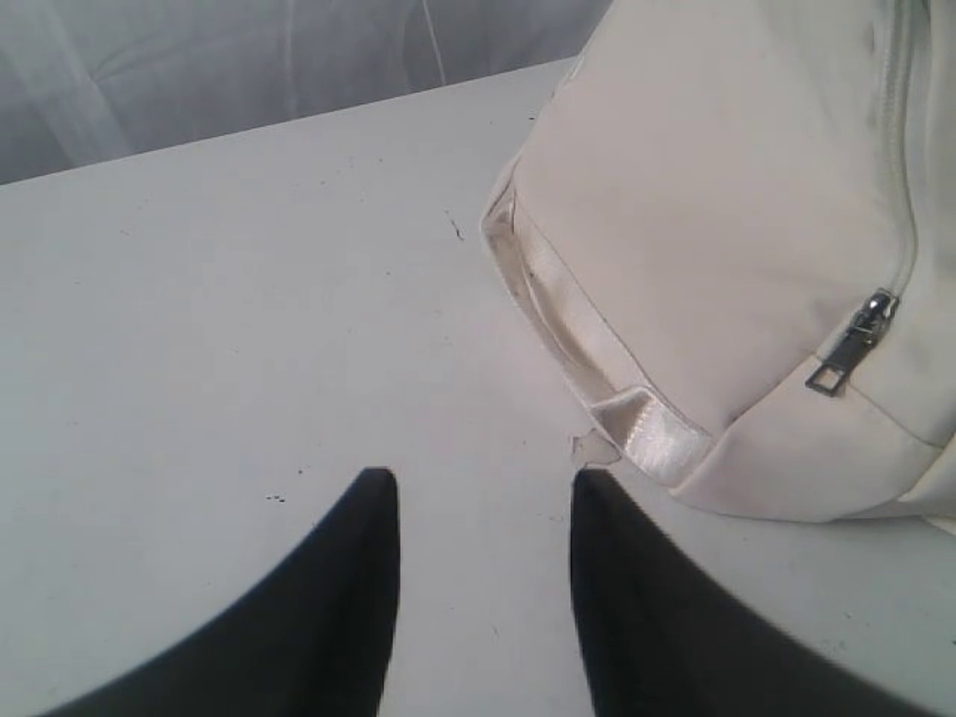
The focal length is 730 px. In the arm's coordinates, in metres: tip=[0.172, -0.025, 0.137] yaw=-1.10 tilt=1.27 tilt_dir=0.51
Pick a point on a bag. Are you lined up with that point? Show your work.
Bag: pixel (717, 226)
Spot straight below the gripper: below the image
Offset right in the image ≈ 0.086 m
Offset up in the image ≈ 0.176 m
Image right, in the arm's axes = (cos(yaw), sin(yaw)) = (cos(-1.10), sin(-1.10)) = (0.454, -0.891)
Image up, in the arm's axes = (-sin(yaw), cos(yaw)) = (0.891, 0.454)
Move = offset right · image right + offset up · image up = 0.086 · (0.454, -0.891) + 0.176 · (0.891, 0.454) = (0.196, 0.003) m
Target = tip + move = (0.172, -0.025) + (0.196, 0.003) = (0.368, -0.022) m
Length of the move = √(0.196² + 0.003²) = 0.196 m
Lined up (within 0.02 m)? 0.196 ≥ 0.02, so no
